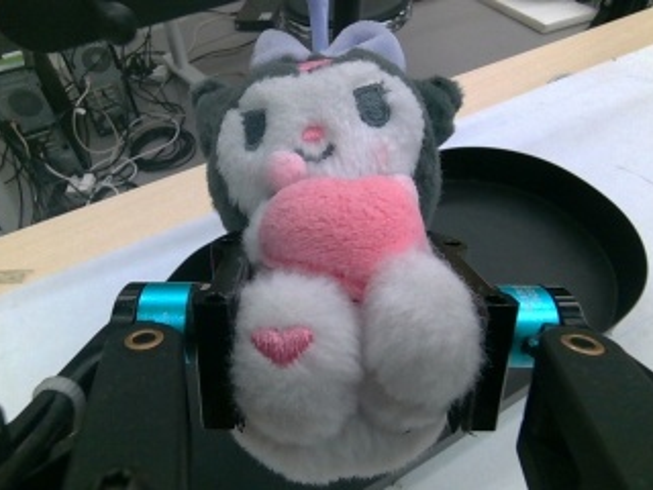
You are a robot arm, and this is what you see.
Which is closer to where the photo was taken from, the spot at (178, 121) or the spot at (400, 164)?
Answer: It's the spot at (400, 164).
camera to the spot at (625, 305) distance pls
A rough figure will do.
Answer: 0.25m, roughly.
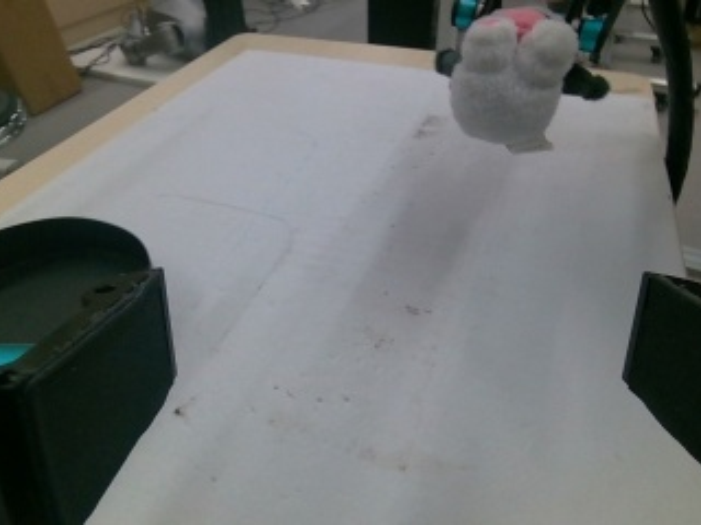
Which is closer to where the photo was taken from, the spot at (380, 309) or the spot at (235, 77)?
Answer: It's the spot at (380, 309).
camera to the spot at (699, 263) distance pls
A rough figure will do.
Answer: 1.21m, roughly.
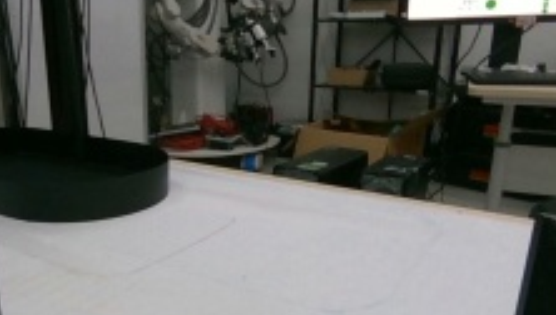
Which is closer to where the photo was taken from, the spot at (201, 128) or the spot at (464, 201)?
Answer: It's the spot at (464, 201).
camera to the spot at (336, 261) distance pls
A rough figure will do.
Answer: 0.34m, roughly.
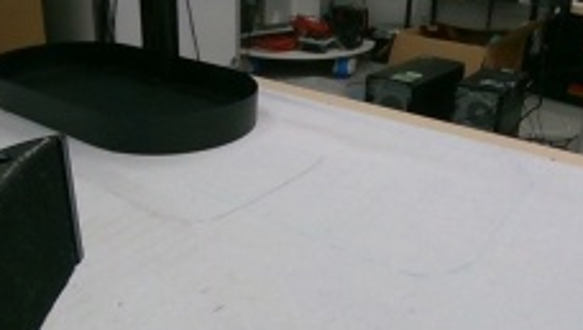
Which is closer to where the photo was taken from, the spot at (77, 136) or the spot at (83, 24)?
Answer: It's the spot at (77, 136).
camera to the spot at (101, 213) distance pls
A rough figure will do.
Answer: 0.33m, roughly.
